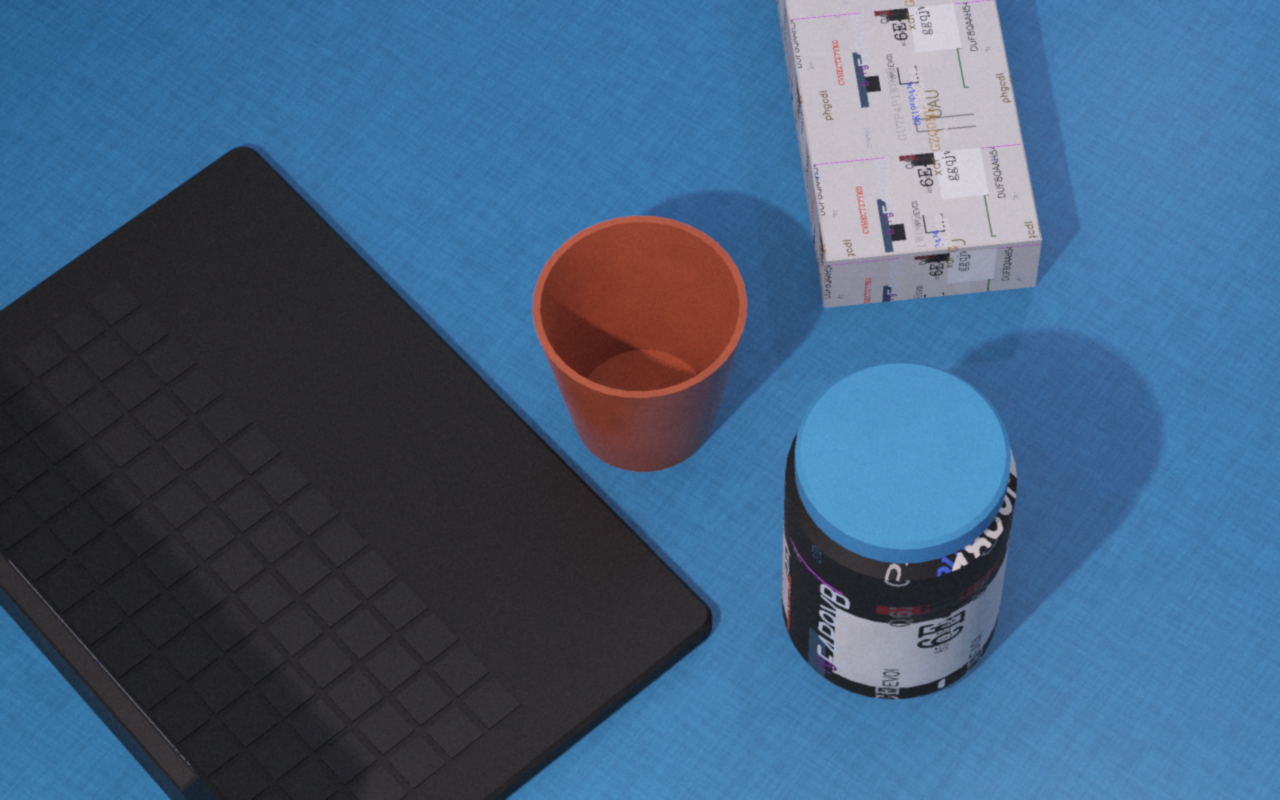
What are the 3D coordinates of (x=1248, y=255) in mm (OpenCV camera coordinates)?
(257, -61, 1488)

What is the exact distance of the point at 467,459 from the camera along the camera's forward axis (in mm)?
1433

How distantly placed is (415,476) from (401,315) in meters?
0.077

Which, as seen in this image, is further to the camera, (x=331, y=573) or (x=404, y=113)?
(x=404, y=113)

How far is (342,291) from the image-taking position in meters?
1.475

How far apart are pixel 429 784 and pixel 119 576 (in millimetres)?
157

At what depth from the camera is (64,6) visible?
1568mm

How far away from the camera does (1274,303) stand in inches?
58.11

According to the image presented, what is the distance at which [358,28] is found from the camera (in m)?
1.558

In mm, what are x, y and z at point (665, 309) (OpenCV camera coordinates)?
(10, -37, 1445)

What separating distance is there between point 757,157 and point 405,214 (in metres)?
0.154

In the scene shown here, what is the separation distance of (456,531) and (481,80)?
0.758 ft

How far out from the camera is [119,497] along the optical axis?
142.6 centimetres

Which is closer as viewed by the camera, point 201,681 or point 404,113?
point 201,681

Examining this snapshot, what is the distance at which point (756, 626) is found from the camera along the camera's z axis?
1.405 meters

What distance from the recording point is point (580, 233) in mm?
1404
